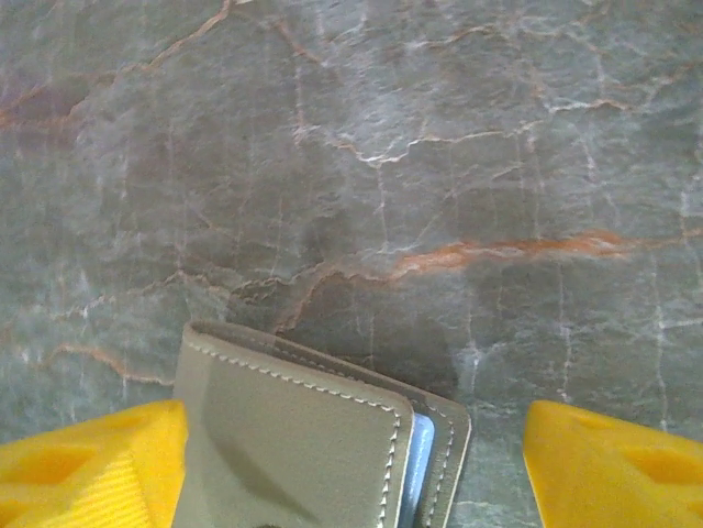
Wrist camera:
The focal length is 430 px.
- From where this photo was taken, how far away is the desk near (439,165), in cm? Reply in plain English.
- Seen from the camera, the desk near (439,165) lies at a depth of 11.0 cm.
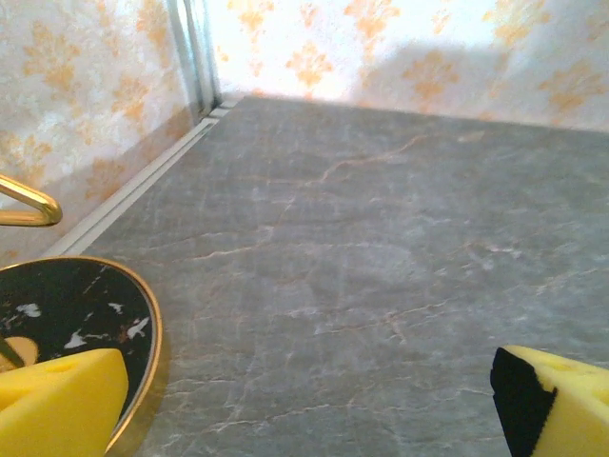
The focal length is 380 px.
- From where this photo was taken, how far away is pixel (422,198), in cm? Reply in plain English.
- Seen from the camera, pixel (422,198) lies at a depth of 30.7 cm.
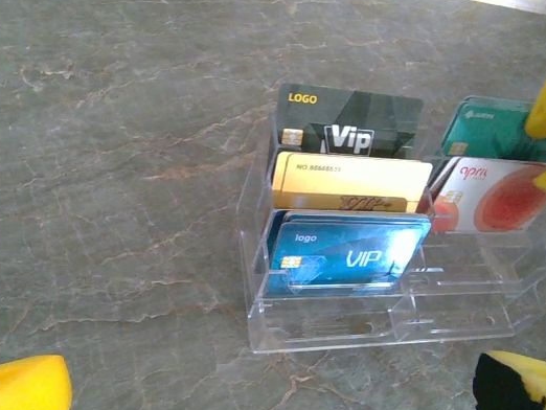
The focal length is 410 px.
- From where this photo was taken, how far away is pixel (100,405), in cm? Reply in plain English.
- Seen from the camera, pixel (100,405) lies at a depth of 20.7 cm.
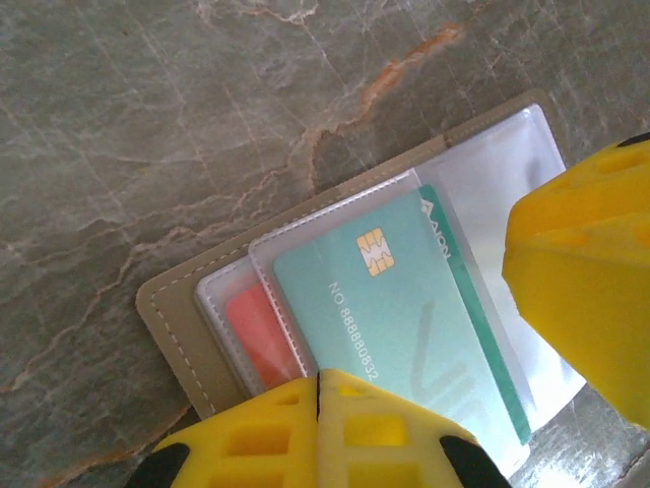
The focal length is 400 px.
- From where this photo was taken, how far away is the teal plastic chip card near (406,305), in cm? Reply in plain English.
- Seen from the camera, the teal plastic chip card near (406,305) lies at a depth of 10.8 cm.
